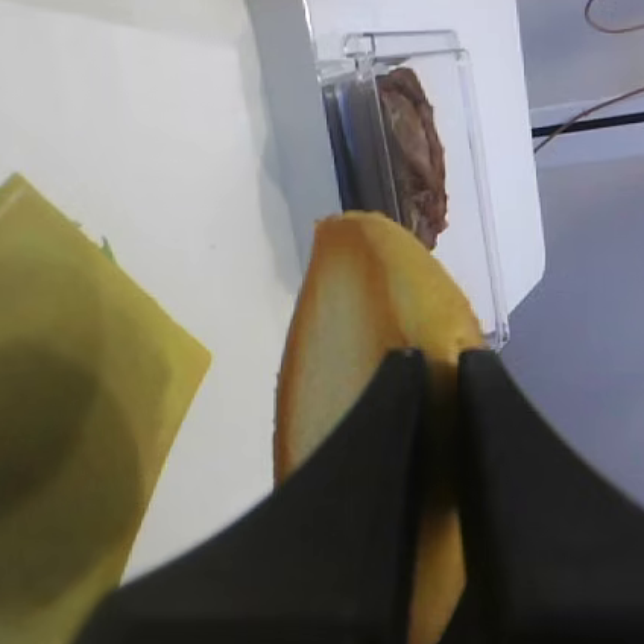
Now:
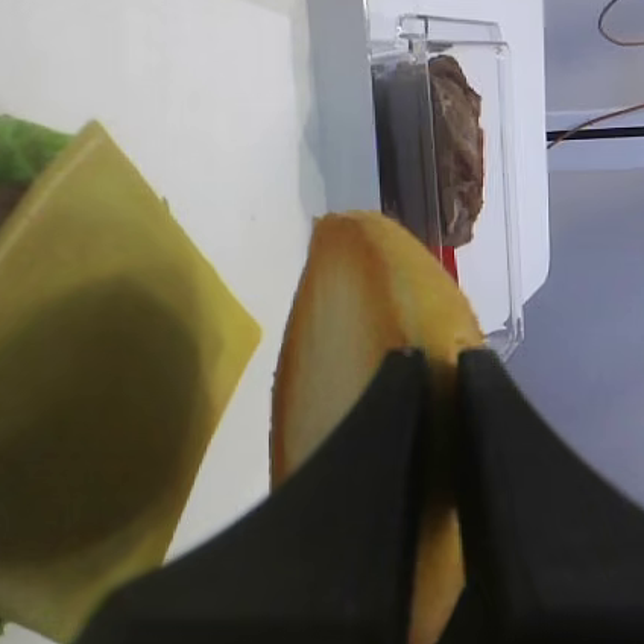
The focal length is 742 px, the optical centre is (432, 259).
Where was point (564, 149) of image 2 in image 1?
[558, 144]
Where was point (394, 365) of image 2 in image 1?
on the gripper
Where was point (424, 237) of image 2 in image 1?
hidden
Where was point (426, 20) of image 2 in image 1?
[372, 37]
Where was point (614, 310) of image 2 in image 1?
[631, 297]
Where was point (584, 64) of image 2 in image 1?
[576, 55]
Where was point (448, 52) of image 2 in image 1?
[406, 64]
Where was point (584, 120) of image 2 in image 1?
[579, 112]
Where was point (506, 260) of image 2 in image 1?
[487, 261]
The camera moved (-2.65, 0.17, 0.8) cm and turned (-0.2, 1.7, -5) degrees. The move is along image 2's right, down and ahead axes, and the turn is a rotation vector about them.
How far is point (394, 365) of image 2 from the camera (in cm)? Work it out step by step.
Same point in image 1: it moves with the camera, so can't triangulate
Estimated depth: about 11.1 cm
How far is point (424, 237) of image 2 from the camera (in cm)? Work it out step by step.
Same point in image 1: hidden, so can't triangulate
Estimated depth: about 34.6 cm
